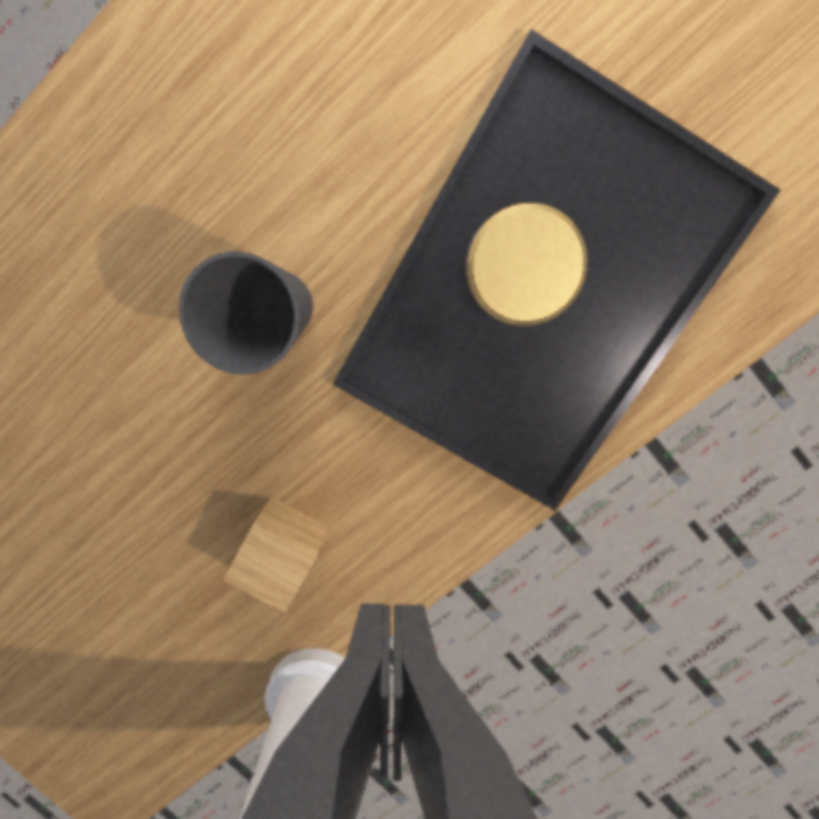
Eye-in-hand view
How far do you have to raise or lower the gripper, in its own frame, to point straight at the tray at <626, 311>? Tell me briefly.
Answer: 61 millimetres up.
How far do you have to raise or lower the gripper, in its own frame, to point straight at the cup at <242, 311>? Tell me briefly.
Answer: 61 millimetres up.
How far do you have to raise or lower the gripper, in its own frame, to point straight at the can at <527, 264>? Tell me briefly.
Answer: 95 millimetres up.
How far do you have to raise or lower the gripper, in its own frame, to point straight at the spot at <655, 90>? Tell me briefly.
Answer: 218 millimetres up.
